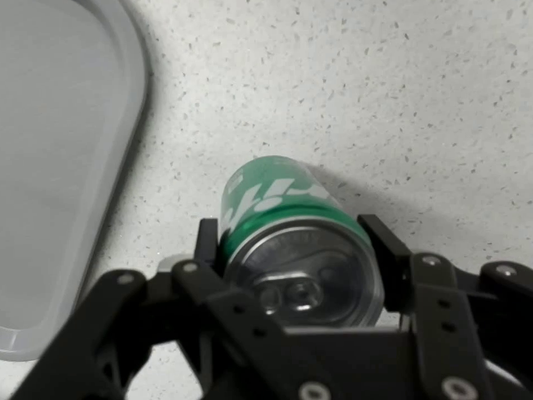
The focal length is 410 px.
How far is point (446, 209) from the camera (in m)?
0.25
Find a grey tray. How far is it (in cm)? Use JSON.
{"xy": [1, 81], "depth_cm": 24.5}
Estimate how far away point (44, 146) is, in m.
0.26
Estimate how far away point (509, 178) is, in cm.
24.0
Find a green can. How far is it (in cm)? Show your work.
Position in the image: (297, 253)
Endpoints: (220, 241), (369, 241)
Size in the image = 369 − 220 = 149 px
Real size ≈ 5.1 cm
Distance from the camera = focal length × real size / size in the image = 410 × 5.1 / 149 = 14.0 cm
